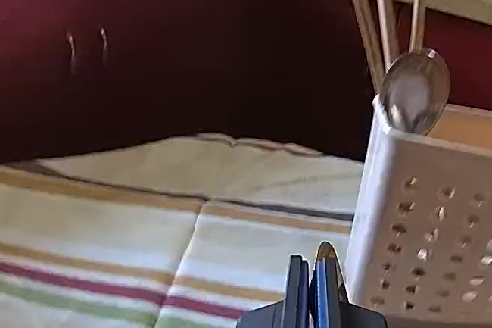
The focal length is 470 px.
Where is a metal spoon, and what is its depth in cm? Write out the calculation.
Location: (415, 89)
Endpoints: (382, 83), (448, 97)
Span in the image = sqrt((448 - 382)^2 + (97 - 83)^2) = 67 px
Physical span: about 3.8 cm
Distance from the camera = focal length * physical span / span in the image = 470 * 3.8 / 67 = 26.7 cm
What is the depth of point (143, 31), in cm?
76.4
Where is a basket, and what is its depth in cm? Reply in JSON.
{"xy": [478, 240], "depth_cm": 24.9}
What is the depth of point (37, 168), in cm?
41.3
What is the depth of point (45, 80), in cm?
63.2
